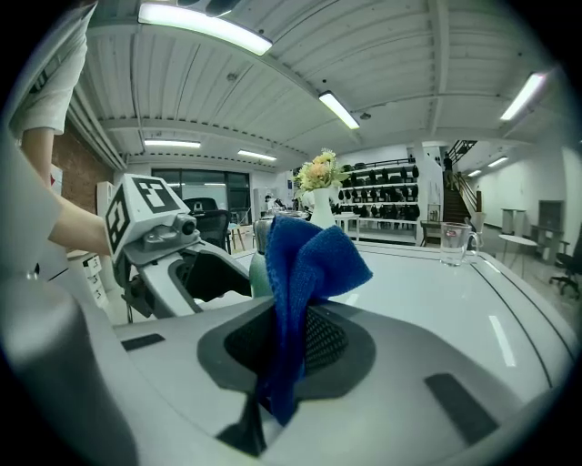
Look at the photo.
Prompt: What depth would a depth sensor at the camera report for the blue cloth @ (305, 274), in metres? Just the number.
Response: 0.09

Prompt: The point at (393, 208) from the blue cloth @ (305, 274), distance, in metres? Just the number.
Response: 3.60

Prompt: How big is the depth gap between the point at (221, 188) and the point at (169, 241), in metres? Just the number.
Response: 4.01

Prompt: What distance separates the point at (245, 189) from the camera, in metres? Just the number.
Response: 4.45

